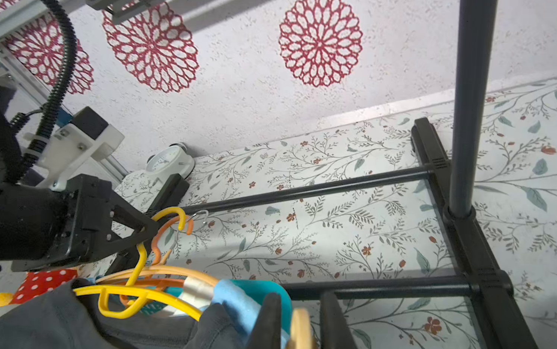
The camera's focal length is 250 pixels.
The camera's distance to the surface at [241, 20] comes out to 51 cm.
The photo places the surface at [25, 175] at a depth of 22 cm.
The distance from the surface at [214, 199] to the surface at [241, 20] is 35 cm.
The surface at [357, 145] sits 50 cm from the camera.
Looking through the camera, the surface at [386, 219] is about 36 cm away.
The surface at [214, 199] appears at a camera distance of 57 cm.
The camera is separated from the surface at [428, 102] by 51 cm.
